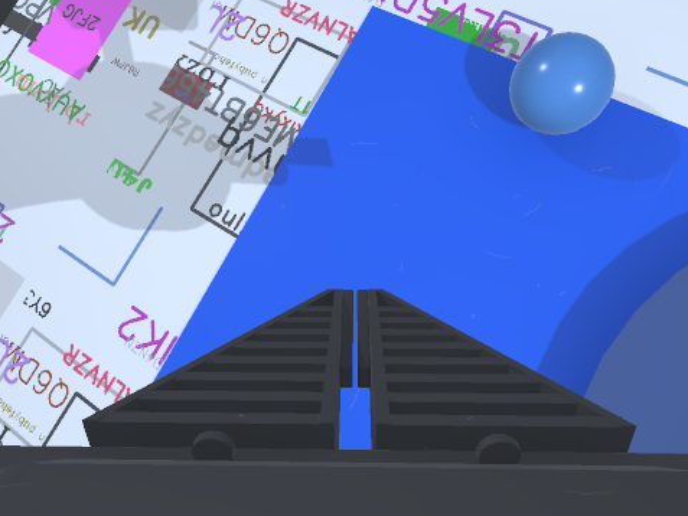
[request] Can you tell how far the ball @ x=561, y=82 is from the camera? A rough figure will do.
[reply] ~18 centimeters
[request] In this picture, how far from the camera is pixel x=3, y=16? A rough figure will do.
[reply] ~116 centimeters
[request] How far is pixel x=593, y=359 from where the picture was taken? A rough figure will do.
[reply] ~20 centimeters
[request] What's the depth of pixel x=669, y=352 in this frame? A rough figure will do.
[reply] ~18 centimeters
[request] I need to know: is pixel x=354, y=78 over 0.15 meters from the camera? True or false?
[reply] true
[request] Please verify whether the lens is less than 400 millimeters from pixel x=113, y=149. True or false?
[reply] true
